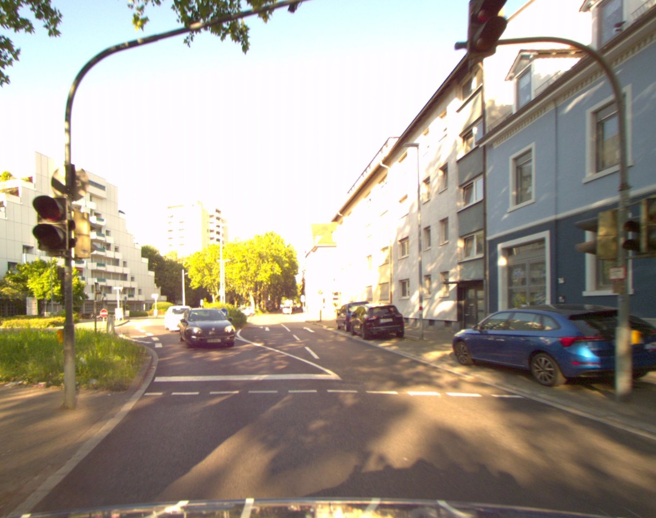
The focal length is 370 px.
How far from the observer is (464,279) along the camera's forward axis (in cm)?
1940

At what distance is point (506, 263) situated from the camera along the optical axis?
16592mm

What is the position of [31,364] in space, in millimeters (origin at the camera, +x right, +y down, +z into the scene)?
(-7009, 2426, 7377)

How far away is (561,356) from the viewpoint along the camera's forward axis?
24.5 feet

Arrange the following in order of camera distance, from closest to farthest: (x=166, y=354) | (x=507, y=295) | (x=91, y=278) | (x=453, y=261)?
(x=166, y=354), (x=507, y=295), (x=453, y=261), (x=91, y=278)

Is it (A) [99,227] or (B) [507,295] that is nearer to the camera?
(B) [507,295]

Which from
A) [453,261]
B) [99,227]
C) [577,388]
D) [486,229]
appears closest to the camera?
[577,388]

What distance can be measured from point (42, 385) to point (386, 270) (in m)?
26.2

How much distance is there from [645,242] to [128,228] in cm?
8061

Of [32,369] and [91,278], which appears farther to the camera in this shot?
[91,278]

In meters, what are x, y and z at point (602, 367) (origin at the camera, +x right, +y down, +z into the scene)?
(4.45, 1.90, 7.15)

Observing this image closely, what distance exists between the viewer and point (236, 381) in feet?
24.9

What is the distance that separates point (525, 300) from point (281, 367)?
10.3 meters

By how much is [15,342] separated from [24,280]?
48.4 m

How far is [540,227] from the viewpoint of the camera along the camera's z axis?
14.6 m

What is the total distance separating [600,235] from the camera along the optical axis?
22.5 ft

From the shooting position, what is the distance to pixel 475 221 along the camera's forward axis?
61.8ft

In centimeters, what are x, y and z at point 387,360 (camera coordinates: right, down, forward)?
(178, 326, 1220)

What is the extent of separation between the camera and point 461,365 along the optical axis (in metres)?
10.4

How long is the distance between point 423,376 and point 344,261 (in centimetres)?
3578

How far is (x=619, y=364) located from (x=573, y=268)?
7.56 meters

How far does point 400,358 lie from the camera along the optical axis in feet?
42.3

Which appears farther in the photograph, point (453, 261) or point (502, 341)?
point (453, 261)
